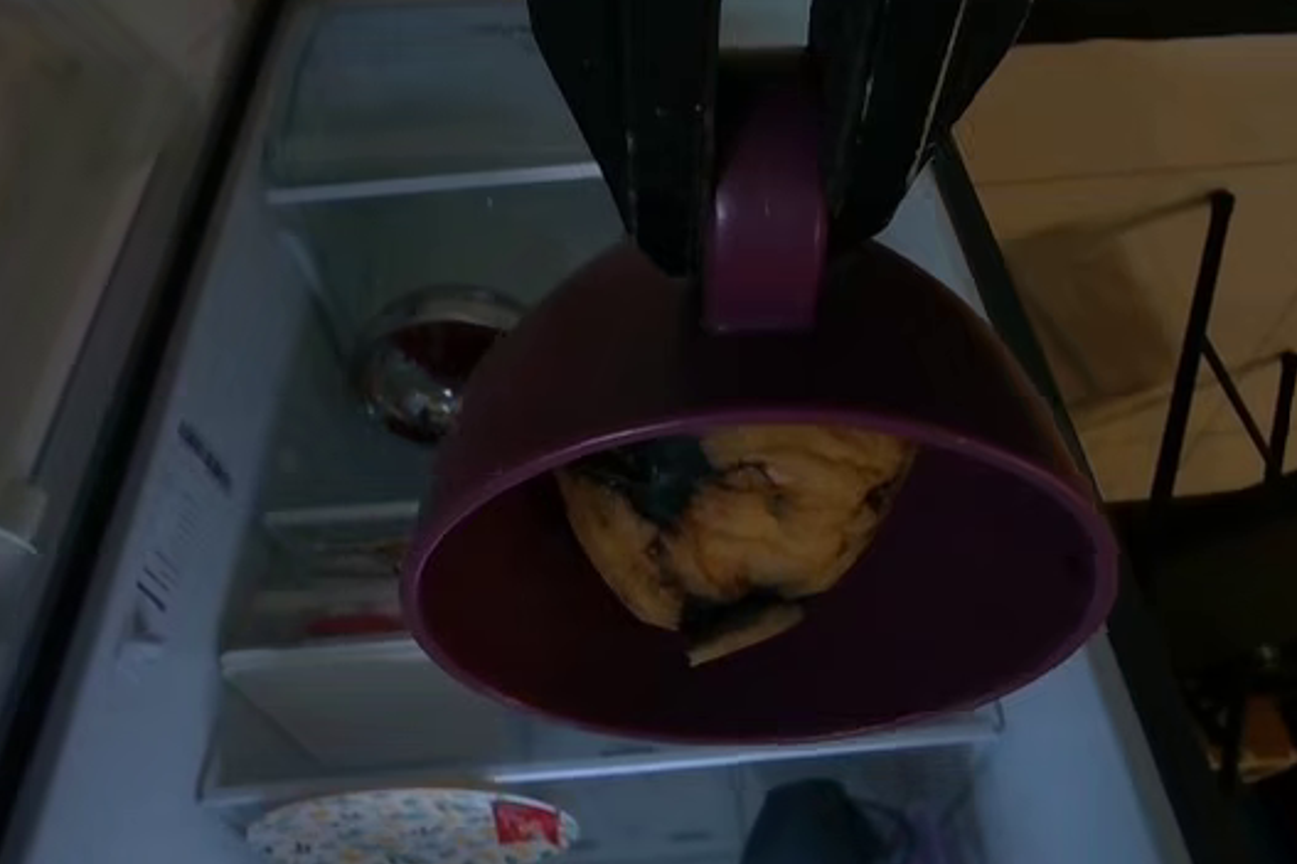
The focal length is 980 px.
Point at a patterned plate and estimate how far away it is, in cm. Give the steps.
Position in the image: (399, 835)
Opposite edges: (247, 834), (577, 834)
Size in pixels = 577 - 247 = 330 px
Actual size ≈ 17.6 cm
Depth = focal length * actual size / size in pixels = 980 * 17.6 / 330 = 52.3 cm
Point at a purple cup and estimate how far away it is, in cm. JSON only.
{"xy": [985, 577], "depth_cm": 15.2}
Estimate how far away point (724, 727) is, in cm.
16.8
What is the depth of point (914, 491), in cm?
16.6
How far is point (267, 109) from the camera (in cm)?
69.7
